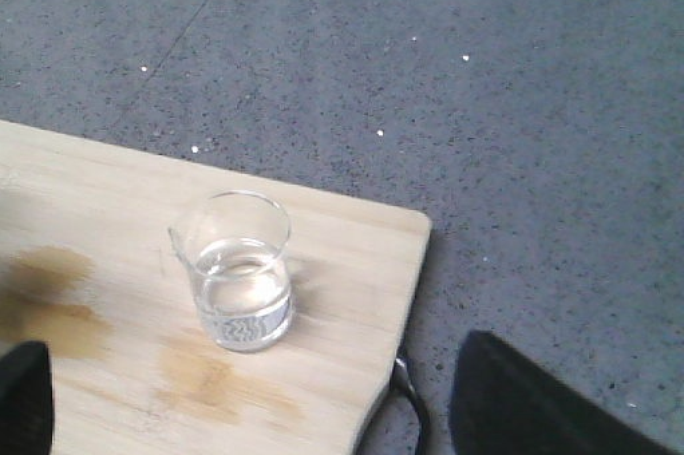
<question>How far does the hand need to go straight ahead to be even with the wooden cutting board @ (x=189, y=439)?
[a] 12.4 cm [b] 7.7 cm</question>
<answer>a</answer>
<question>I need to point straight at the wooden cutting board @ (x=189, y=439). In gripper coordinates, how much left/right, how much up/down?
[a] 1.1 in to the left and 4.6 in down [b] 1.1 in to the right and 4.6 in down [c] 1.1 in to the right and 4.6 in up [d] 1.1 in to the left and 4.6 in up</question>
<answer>a</answer>
